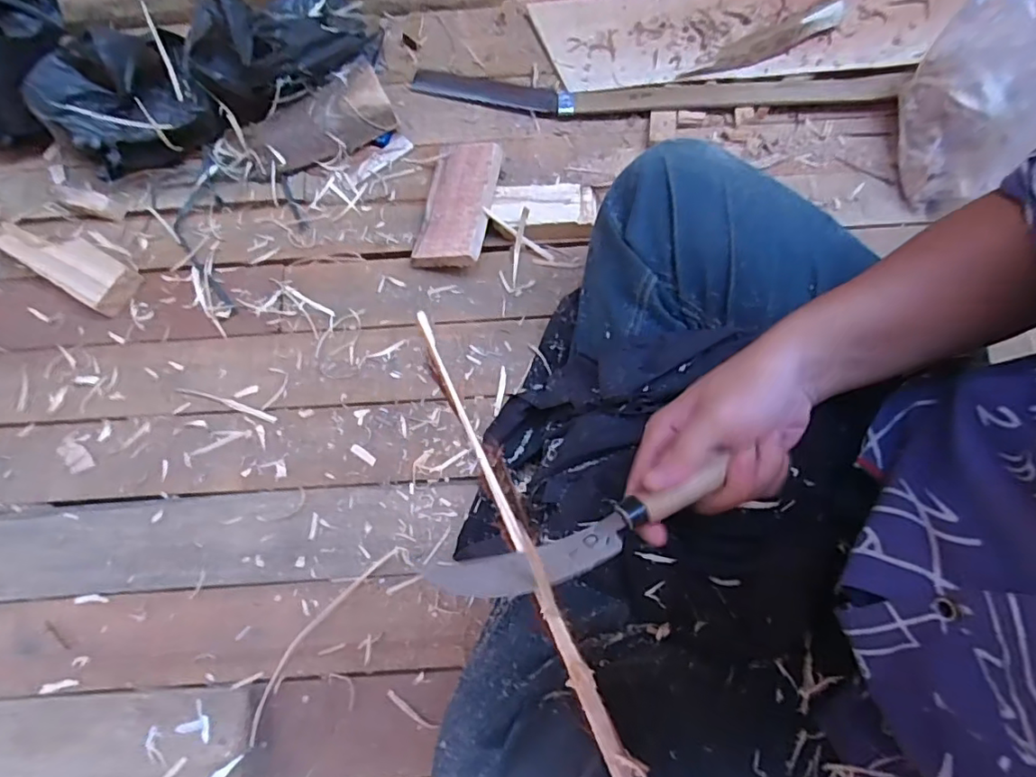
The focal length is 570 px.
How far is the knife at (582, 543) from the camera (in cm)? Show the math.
Opposite edges: (428, 583), (725, 474)
True size parallel to the image plane ≈ 16.9 cm
Size in the image = √((725 - 428)² + (583 - 474)²) = 316 px
Distance from the camera = focal length × true size / size in the image = 570 × 16.9 / 316 = 30.5 cm
